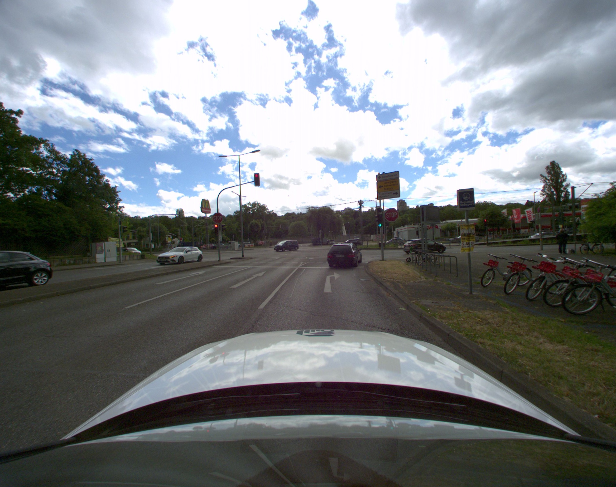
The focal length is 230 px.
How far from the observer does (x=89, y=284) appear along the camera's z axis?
831 cm

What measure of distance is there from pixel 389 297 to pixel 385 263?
804 centimetres

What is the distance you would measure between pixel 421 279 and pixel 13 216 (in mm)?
25523

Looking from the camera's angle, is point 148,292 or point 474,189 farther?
point 148,292

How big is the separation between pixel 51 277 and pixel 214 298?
27.1ft

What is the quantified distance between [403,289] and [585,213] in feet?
64.3

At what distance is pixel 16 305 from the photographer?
19.4 ft

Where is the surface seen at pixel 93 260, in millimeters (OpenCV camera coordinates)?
(-18519, 1499, 19520)

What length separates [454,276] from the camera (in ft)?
32.5

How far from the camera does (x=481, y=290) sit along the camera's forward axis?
712 centimetres

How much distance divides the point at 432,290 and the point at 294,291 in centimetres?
427

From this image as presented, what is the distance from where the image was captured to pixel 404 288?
297 inches

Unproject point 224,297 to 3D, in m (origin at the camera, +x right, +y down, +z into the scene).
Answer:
(-2.51, 1.57, 6.61)

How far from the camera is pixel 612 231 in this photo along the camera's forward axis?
13.8 metres

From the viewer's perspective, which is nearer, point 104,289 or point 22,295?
point 22,295

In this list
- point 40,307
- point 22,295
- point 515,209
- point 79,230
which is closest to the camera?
point 40,307

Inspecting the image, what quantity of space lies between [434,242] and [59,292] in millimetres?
25658

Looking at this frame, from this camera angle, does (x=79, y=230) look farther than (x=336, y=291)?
Yes

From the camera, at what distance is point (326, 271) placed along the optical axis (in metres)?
12.6

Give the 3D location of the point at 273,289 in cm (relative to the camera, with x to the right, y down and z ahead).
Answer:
(-129, 155, 773)

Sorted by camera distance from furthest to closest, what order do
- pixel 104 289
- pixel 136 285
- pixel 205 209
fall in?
pixel 205 209 > pixel 136 285 > pixel 104 289

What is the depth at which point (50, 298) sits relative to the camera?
664 cm

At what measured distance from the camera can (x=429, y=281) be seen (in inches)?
353
